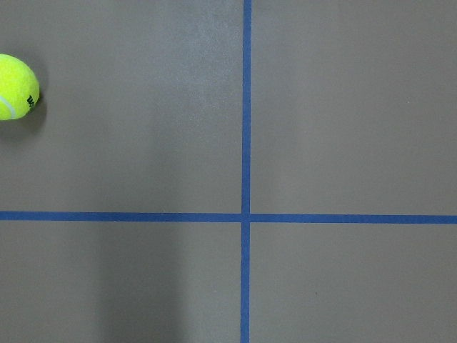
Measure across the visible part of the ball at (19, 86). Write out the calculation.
Actual size ~ 5.9 cm
Edge pixels: (19, 60), (19, 117)
Size in pixels = 117 - 60 = 57 px
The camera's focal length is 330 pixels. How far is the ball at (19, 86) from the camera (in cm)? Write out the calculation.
Depth = focal length * actual size / size in pixels = 330 * 5.9 / 57 = 34.2 cm
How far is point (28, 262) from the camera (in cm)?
36.7
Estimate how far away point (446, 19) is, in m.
0.425
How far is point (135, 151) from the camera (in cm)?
38.7
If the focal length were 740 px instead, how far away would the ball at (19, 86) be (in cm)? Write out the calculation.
Depth = focal length * actual size / size in pixels = 740 * 5.9 / 57 = 76.6 cm
